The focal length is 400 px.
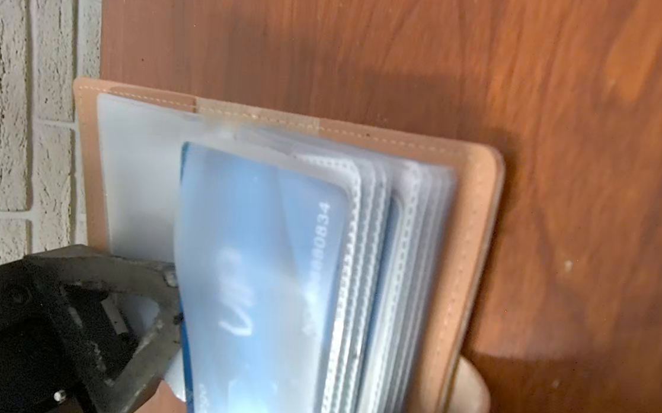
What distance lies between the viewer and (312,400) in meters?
0.080

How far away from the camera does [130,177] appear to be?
15.5 centimetres

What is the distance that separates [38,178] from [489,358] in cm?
61.1

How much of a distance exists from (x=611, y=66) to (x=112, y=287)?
0.500ft

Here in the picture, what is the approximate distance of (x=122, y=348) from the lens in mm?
152

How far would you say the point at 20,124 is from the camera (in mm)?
517

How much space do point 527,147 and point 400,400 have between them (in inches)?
2.08

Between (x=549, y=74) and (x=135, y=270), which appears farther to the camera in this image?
(x=135, y=270)

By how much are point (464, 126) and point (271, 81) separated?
89mm

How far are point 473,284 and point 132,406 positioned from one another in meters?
0.133

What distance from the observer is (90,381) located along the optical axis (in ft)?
0.494

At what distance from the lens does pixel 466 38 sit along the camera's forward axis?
8.4 cm

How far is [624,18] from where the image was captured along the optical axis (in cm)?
6.1

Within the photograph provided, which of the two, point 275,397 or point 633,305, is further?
point 275,397

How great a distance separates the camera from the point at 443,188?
74mm

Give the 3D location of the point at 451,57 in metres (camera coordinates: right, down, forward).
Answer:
(0.026, -0.029, 0.087)

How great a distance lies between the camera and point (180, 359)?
138mm

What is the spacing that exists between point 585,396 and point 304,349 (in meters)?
0.052

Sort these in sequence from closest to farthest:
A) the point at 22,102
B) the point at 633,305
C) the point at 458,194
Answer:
1. the point at 633,305
2. the point at 458,194
3. the point at 22,102

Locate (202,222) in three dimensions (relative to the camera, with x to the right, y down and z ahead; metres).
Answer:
(-0.036, 0.005, 0.115)

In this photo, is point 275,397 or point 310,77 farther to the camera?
point 310,77

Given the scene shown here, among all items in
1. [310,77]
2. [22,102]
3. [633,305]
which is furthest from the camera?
[22,102]

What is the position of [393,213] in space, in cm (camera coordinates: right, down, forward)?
(1.2, 0.1, 7.3)
